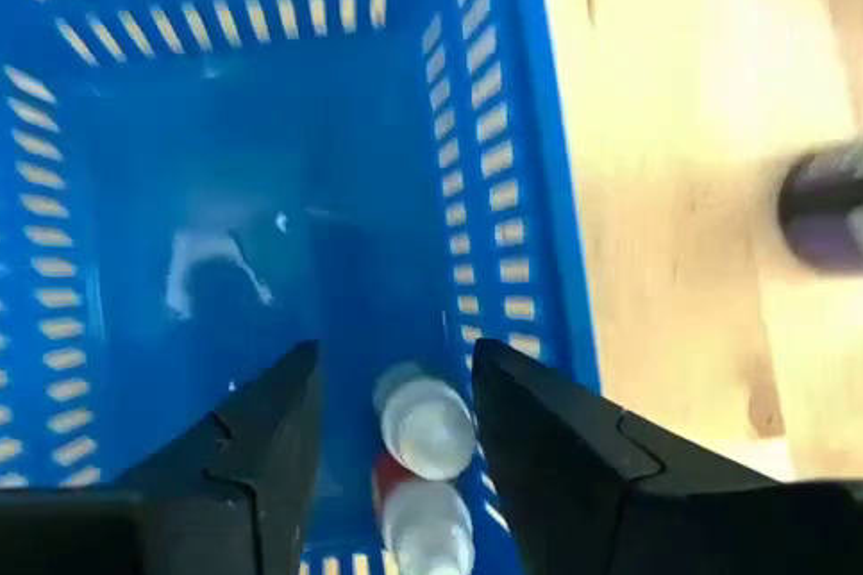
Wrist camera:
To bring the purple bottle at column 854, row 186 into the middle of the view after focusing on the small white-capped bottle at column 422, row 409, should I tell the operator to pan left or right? right
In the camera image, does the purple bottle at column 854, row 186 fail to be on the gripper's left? yes
